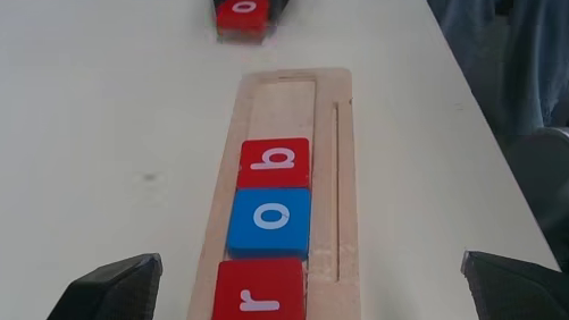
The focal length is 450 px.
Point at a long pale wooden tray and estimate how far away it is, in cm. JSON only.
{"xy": [281, 103], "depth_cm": 22.1}
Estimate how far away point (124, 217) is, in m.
0.19
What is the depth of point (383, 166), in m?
0.20
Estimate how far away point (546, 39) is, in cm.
100.6
